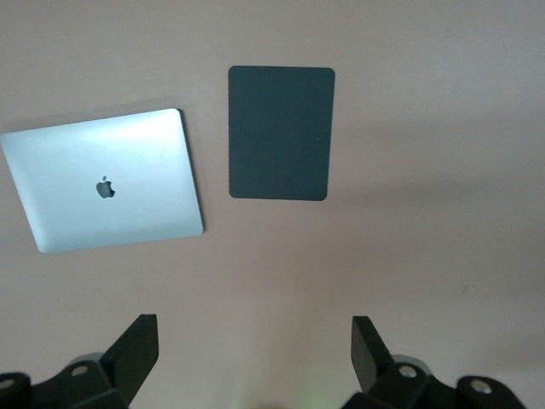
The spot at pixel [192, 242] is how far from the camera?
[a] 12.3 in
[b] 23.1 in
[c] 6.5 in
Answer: b
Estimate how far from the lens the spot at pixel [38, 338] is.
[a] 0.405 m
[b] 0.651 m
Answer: b
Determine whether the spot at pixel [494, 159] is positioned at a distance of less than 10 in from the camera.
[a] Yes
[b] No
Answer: b
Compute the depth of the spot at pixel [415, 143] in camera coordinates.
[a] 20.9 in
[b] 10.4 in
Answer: a
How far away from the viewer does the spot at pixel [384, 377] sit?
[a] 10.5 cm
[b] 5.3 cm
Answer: a
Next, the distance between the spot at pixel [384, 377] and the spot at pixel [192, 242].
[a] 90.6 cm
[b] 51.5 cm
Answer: b
